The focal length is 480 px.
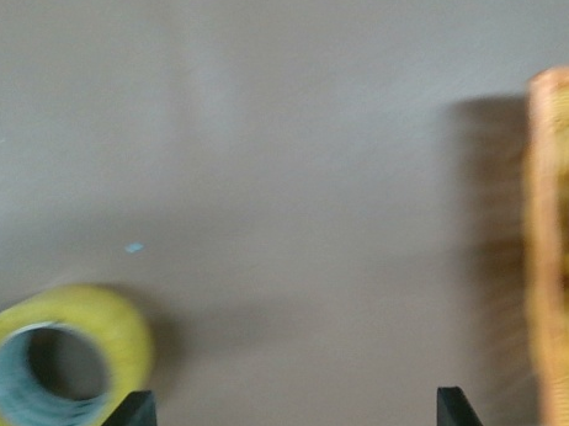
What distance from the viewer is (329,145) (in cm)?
36.5

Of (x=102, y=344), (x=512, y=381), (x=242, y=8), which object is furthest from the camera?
(x=512, y=381)

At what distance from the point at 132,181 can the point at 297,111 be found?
0.437 feet

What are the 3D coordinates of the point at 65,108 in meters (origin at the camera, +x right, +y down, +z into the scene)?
(-0.157, -0.075, 0.360)

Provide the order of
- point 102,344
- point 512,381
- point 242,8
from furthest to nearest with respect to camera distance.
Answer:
1. point 512,381
2. point 242,8
3. point 102,344

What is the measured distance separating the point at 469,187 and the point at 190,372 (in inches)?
10.37

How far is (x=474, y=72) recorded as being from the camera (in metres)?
0.360

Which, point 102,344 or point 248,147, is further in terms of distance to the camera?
point 248,147

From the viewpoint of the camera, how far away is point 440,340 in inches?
14.84

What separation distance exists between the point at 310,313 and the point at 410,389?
0.347 ft

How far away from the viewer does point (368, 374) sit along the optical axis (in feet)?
1.245

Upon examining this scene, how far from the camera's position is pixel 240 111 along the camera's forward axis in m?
0.362

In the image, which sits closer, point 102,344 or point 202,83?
point 102,344

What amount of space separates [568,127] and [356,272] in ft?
0.666

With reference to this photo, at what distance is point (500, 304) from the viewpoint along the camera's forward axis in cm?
37.4

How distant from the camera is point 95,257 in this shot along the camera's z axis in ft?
1.212

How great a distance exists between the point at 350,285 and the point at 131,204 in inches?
6.97

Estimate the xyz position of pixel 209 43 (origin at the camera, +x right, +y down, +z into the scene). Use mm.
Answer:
(-54, -124, 357)

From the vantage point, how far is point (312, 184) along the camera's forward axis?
1.205 ft

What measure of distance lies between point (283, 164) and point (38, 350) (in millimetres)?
234

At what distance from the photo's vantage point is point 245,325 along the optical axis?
37.5cm

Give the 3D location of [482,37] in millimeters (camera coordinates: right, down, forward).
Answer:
(154, -137, 359)
